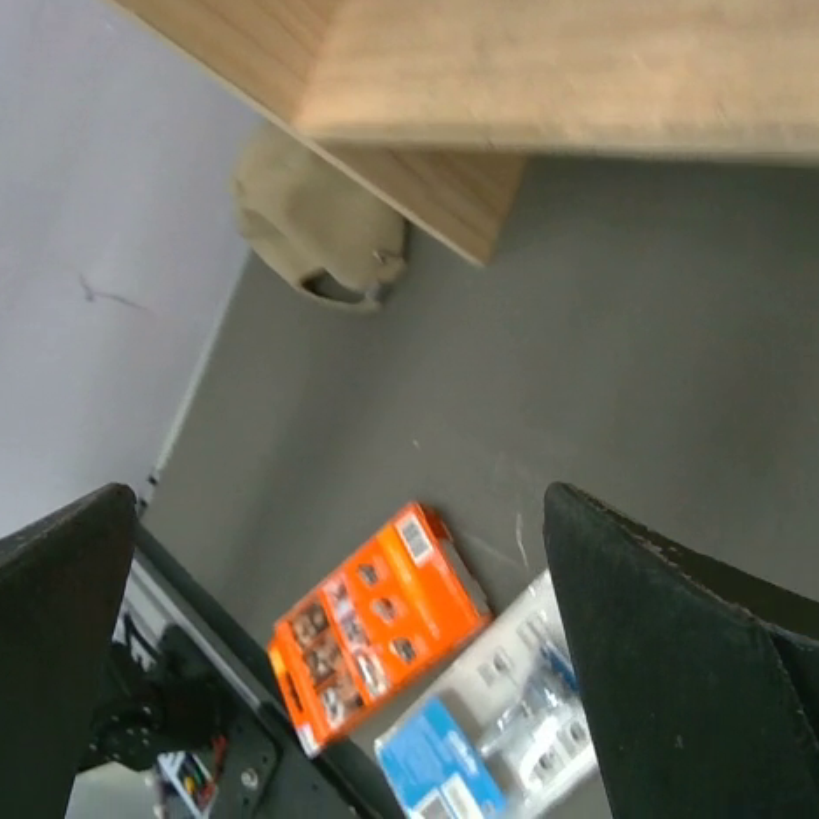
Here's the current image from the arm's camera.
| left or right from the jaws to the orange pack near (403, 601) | right |
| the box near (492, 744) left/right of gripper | right |
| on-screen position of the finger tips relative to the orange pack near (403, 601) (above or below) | above |
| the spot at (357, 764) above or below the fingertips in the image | below |
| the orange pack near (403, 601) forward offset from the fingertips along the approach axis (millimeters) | 129 |
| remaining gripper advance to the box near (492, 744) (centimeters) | 4 |
